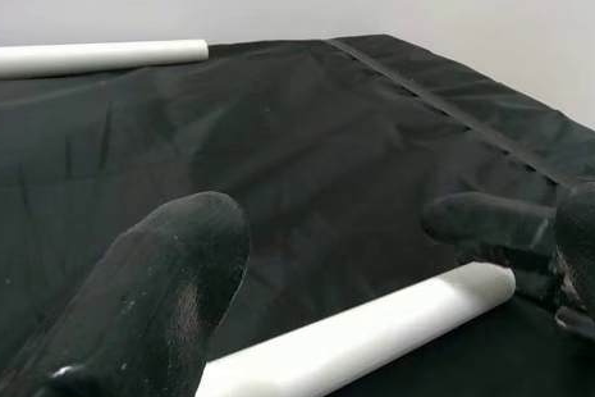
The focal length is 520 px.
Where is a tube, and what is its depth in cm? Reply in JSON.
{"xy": [268, 380], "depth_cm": 20.2}
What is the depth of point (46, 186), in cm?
35.7
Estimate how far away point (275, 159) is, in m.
0.424
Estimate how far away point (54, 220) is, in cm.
32.3
